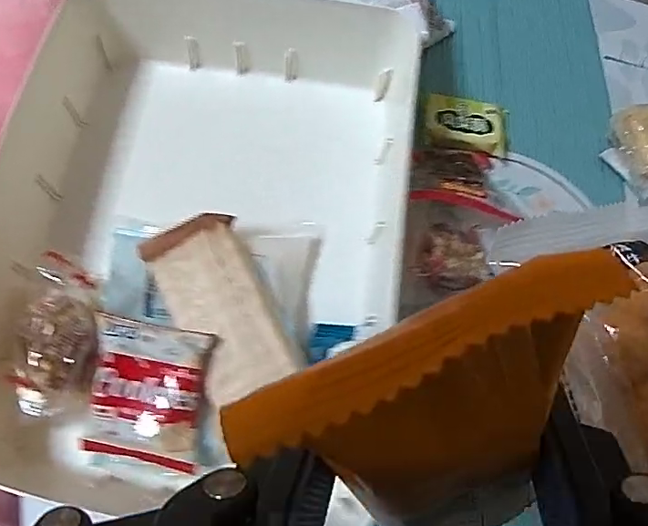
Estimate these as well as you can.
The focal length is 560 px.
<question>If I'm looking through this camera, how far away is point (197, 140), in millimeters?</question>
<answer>396 mm.</answer>
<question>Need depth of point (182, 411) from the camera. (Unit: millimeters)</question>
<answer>300 mm.</answer>
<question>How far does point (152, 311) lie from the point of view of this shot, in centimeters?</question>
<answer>33.2 cm.</answer>
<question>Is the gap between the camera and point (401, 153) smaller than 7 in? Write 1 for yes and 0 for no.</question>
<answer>0</answer>
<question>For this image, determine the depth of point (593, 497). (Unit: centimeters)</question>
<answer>7.1 cm.</answer>
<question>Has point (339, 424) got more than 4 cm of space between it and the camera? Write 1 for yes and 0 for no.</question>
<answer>1</answer>
